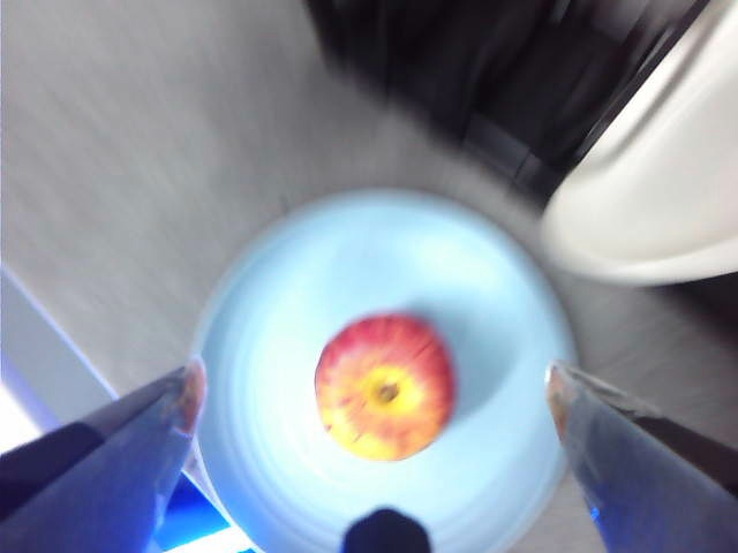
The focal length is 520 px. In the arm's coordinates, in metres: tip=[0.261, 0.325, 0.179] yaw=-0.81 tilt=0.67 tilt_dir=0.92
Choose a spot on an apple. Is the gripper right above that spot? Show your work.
Apple: pixel (385, 386)
Where the gripper would land: (410, 404)
Error right in the picture ~ -0.007 m
Error up in the picture ~ 0.005 m
Picture right, in the arm's axes = (cos(yaw), sin(yaw)) = (cos(-0.81), sin(-0.81)) = (0.689, -0.724)
Picture up, in the arm's axes = (-sin(yaw), cos(yaw)) = (0.724, 0.689)
Move = error right * picture right + error up * picture up = -0.007 * (0.689, -0.724) + 0.005 * (0.724, 0.689) = (-0.001, 0.009) m
Target = tip + move = (0.261, 0.325) + (-0.001, 0.009) = (0.260, 0.334) m
Length of the move = sqrt((-0.001)**2 + 0.009**2) = 0.009 m
Lined up (within 0.02 m)? 0.009 < 0.02, so yes
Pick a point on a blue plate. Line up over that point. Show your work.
Blue plate: pixel (358, 254)
Where the gripper would land: (410, 404)
Error right in the picture ~ -0.029 m
Error up in the picture ~ 0.084 m
Picture right, in the arm's axes = (cos(yaw), sin(yaw)) = (cos(-0.81), sin(-0.81)) = (0.689, -0.724)
Picture up, in the arm's axes = (-sin(yaw), cos(yaw)) = (0.724, 0.689)
Move = error right * picture right + error up * picture up = -0.029 * (0.689, -0.724) + 0.084 * (0.724, 0.689) = (0.041, 0.079) m
Target = tip + move = (0.261, 0.325) + (0.041, 0.079) = (0.302, 0.404) m
Length of the move = sqrt(0.041**2 + 0.079**2) = 0.089 m
Lined up before moving (within 0.02 m)? 0.089 >= 0.02, so no
